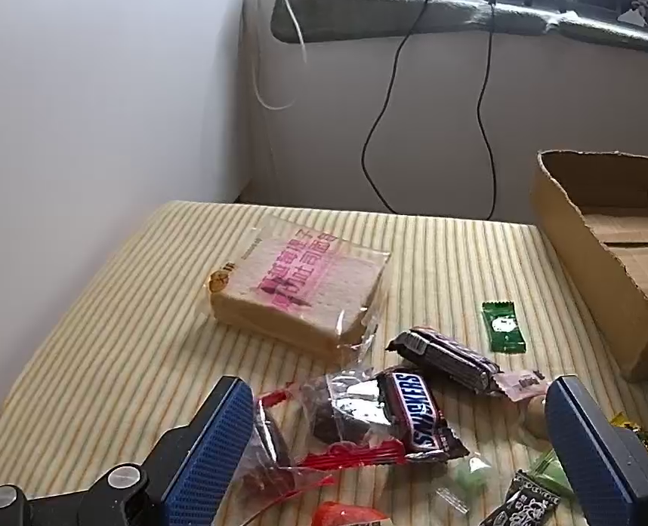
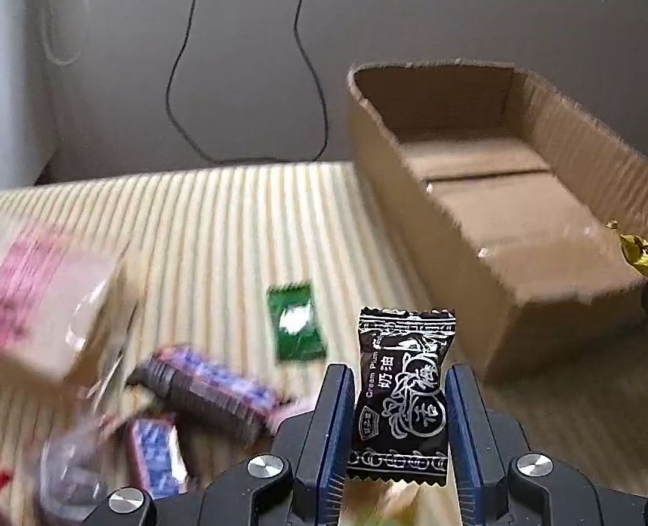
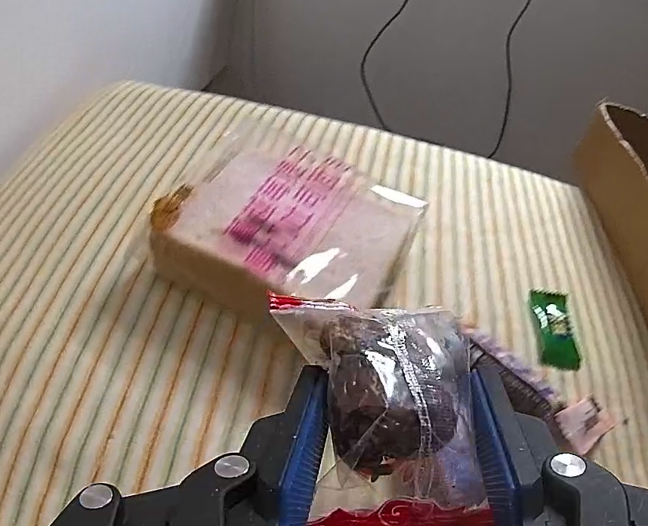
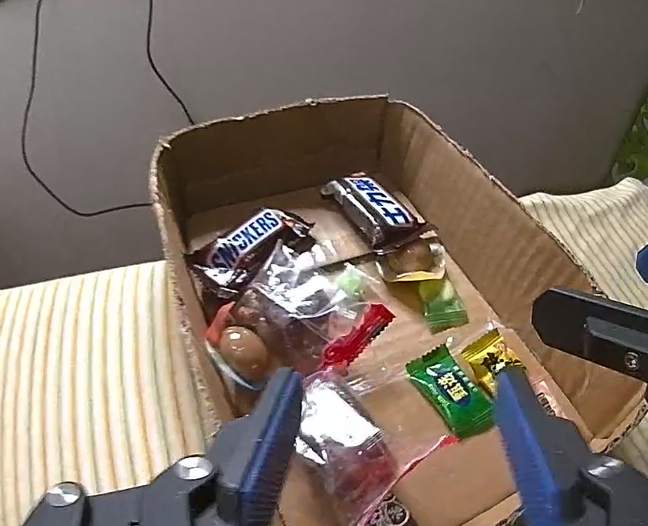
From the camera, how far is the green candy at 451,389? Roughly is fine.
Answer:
21 cm
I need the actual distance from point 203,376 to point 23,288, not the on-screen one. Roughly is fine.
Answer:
19 cm
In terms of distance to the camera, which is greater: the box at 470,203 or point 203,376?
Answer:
the box at 470,203
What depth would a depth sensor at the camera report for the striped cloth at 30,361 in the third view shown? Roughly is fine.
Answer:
17 cm
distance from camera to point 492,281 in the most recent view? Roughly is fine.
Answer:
26 cm
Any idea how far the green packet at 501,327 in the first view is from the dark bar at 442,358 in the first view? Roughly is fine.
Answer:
7 cm
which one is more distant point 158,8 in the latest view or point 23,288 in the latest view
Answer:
point 158,8 in the latest view
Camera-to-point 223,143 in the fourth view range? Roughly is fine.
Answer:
29 cm
